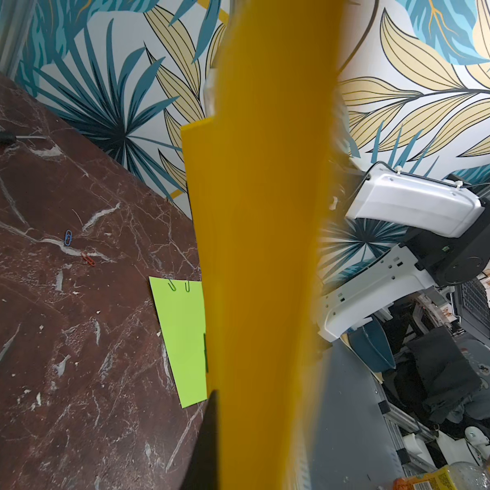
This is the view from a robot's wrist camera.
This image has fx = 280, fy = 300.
Which horizontal way, in image terms, does the loose blue paperclip near (68, 237) need to be moved to align with the gripper? Answer in JSON.
=> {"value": "right"}
Looking across the image horizontally, which side of the loose red paperclip near (87, 259) are the gripper fingers on? Answer in JSON.
=> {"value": "right"}
Would the gripper fingertips overshoot the loose red paperclip near (87, 259) given a forward move of 20cm? Answer in JSON.
=> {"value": false}
